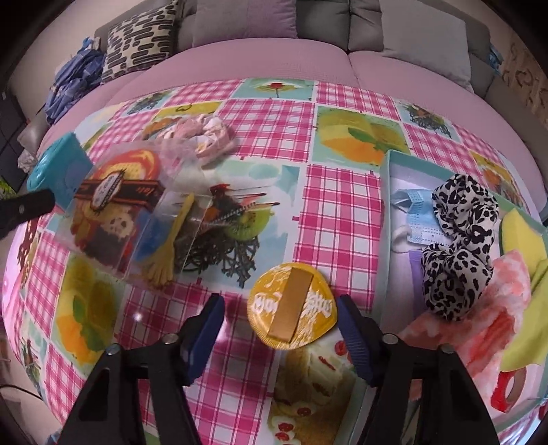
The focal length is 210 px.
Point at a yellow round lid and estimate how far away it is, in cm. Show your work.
Pixel: (291, 310)
Opposite edges: (251, 325), (328, 286)
Size in the image = sqrt((328 - 251)^2 + (325 - 286)^2) = 86 px
Real size: about 4.9 cm
Depth = focal length * real size / size in the image = 210 * 4.9 / 86 = 12.0 cm
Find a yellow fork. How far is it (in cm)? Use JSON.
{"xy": [166, 253], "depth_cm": 14.2}
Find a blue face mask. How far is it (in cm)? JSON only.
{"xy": [416, 219], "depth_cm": 13.5}
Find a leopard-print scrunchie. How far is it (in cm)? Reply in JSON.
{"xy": [457, 246], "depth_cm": 8.9}
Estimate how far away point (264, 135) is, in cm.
20.1
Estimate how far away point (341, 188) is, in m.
0.169
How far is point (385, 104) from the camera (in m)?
0.235
